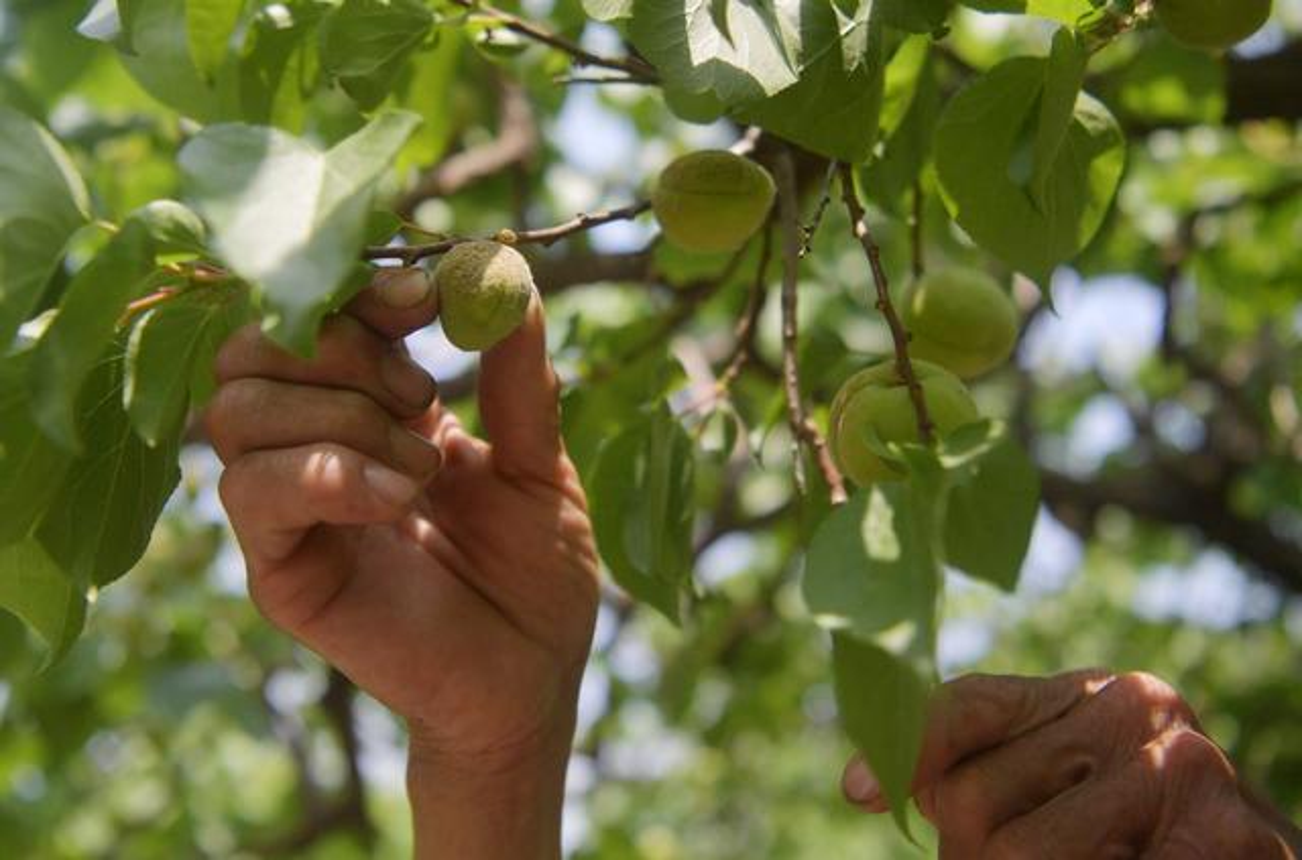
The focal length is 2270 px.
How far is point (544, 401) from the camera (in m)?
0.794
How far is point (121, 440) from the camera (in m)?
0.656
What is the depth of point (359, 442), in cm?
66.9
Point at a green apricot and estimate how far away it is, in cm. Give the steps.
Location: (892, 415)
Opposite edges: (831, 446), (961, 381)
Size in pixels = √((961 − 831)² + (446 − 381)²) = 145 px
True size ≈ 4.5 cm
Depth = focal length × true size / size in pixels = 2270 × 4.5 / 145 = 70.4 cm
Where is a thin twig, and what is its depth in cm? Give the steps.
Location: (790, 336)
Opposite edges: (778, 153), (835, 503)
Size in pixels = √((835 − 778)² + (503 − 153)²) = 355 px
True size ≈ 11.8 cm
Depth = focal length × true size / size in pixels = 2270 × 11.8 / 355 = 75.5 cm
